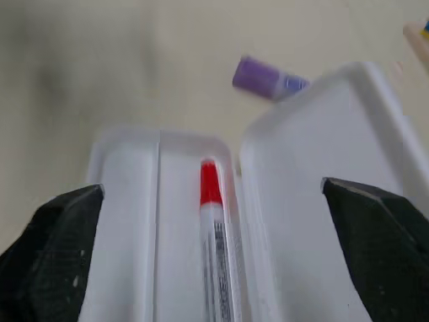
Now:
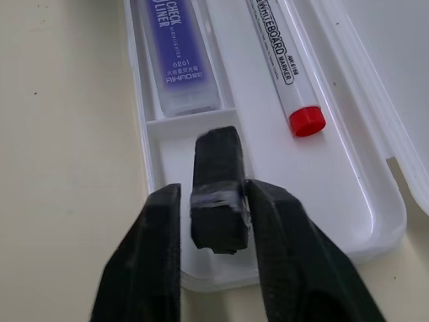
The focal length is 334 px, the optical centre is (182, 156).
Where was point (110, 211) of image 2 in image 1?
out of view
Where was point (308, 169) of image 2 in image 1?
out of view
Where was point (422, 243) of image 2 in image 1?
out of view
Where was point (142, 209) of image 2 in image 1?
on the gripper
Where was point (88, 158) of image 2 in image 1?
out of view
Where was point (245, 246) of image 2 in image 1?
on the gripper
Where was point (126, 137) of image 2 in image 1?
out of view
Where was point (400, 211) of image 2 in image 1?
out of view
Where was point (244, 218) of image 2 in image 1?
on the gripper
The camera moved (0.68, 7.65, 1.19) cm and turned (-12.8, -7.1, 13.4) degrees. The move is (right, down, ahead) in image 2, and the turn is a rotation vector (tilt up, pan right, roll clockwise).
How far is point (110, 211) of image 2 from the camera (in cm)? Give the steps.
Match in image 1: out of view, so can't triangulate
Depth ≈ 13.4 cm
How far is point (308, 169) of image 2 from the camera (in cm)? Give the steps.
Match in image 1: out of view, so can't triangulate
Depth ≈ 13.8 cm
